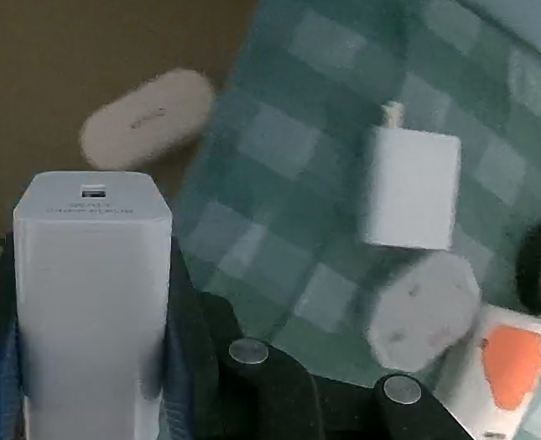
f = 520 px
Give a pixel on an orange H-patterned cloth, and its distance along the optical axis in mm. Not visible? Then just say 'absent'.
absent
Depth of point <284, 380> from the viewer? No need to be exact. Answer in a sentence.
The distance from the camera to point <284, 380> is 79 millimetres.
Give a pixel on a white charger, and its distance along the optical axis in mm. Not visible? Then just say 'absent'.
<92, 302>, 88 millimetres
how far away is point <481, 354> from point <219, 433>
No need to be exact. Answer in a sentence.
The estimated distance from point <481, 354> to point <219, 433> is 244 millimetres.
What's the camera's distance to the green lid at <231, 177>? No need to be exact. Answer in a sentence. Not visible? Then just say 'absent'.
absent
